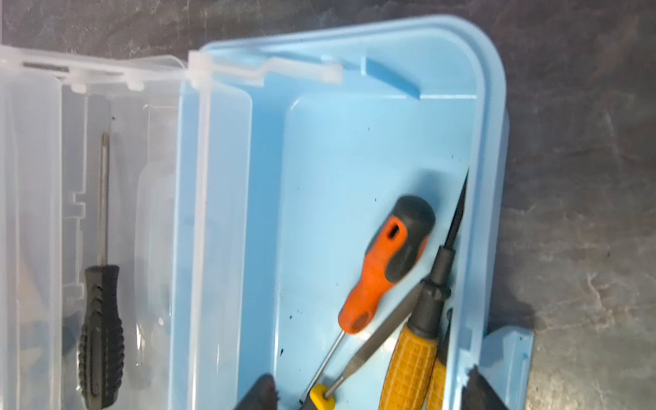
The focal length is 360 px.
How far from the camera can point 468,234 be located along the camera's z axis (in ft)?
0.353

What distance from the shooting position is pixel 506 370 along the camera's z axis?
0.146 m

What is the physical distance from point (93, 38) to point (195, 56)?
306mm

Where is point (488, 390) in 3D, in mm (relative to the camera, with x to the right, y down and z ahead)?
(39, 42, 84)

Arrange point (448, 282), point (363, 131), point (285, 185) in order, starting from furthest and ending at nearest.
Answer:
point (285, 185)
point (363, 131)
point (448, 282)

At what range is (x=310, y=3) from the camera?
224mm

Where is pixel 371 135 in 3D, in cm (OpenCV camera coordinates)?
(2.6, -3.8, 20.5)

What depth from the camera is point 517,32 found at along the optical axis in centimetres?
15.8

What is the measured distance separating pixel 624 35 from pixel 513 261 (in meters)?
0.102

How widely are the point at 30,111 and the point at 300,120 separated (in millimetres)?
134

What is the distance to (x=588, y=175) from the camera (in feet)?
0.476

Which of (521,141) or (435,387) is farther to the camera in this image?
(435,387)

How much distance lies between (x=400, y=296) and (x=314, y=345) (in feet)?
0.239

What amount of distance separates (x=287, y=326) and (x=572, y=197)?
0.188 metres

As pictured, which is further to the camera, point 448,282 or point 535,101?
point 448,282

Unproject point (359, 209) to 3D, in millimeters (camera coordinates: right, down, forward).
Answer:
(20, 2, 212)

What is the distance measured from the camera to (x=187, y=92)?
0.165 m

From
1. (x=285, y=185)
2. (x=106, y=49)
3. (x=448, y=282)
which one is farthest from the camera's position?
(x=106, y=49)

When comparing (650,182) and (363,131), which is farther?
(363,131)

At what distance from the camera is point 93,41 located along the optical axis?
38.6cm

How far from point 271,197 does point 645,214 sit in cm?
19.9

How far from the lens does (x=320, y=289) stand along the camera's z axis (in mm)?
233

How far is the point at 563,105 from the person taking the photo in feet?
0.488
